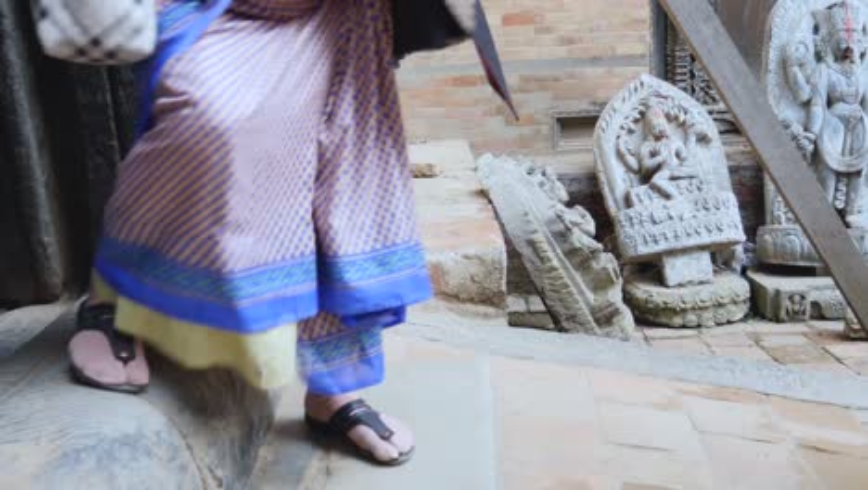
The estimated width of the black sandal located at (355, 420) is 0.09 m.
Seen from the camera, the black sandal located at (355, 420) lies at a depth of 2.55 m.
